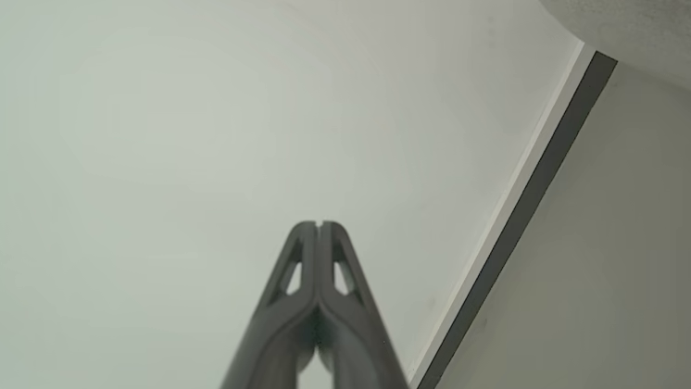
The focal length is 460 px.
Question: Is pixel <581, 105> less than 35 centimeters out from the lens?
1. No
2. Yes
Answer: 1.

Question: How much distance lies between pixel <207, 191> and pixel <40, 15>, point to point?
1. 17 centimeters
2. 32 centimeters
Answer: 2.

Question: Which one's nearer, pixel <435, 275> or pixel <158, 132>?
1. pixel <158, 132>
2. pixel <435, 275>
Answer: 1.

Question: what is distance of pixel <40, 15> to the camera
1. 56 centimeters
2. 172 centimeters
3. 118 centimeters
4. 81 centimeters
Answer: 1.

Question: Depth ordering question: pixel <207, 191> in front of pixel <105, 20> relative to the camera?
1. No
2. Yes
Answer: 1.

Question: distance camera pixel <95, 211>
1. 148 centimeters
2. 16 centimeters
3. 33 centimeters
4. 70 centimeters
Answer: 4.

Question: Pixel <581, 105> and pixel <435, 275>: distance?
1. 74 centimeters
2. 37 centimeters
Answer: 2.

